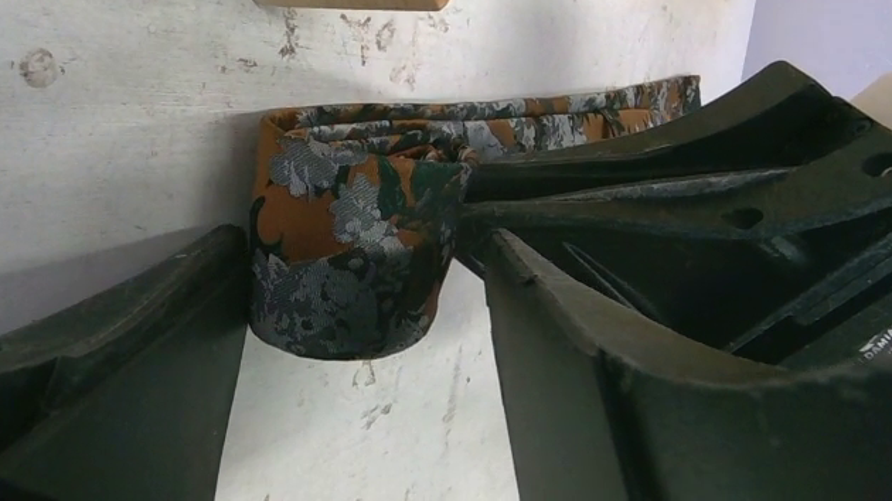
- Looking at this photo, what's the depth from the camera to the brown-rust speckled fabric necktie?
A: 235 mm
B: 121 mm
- B
